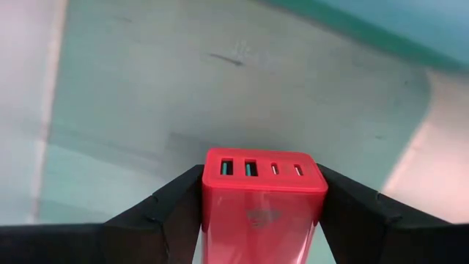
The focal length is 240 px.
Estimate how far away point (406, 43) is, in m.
0.10
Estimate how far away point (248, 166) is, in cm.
9.2
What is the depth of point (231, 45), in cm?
9.8
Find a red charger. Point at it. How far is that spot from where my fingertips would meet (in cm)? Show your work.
Where the fingertips would meet: at (262, 172), depth ≈ 10.9 cm
Red charger: at (264, 185), depth ≈ 8.1 cm
Forward = object depth − fingertip depth = 8.1 − 10.9 = -2.8 cm
Right of the fingertips ≈ -0.2 cm
Down from the fingertips ≈ 0.0 cm
Distance = √(forward² + right² + down²) = √((-2.8)² + (-0.2)² + 0.0²) = 2.8 cm
